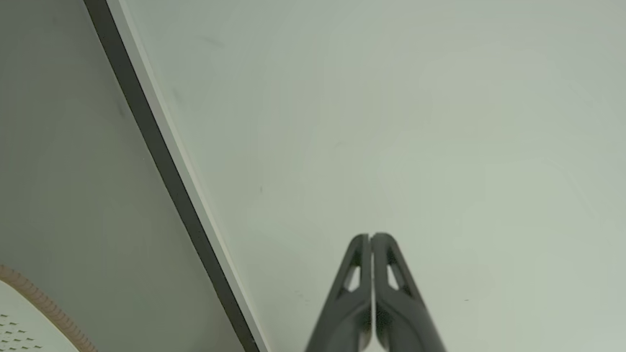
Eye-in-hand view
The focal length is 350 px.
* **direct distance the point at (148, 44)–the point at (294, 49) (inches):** 10
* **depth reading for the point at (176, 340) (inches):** 29
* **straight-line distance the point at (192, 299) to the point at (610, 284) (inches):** 37
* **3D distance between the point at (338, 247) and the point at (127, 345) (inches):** 17
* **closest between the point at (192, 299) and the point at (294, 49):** point at (294, 49)
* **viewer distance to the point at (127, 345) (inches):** 24
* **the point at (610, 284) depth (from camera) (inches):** 26
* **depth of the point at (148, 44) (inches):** 26
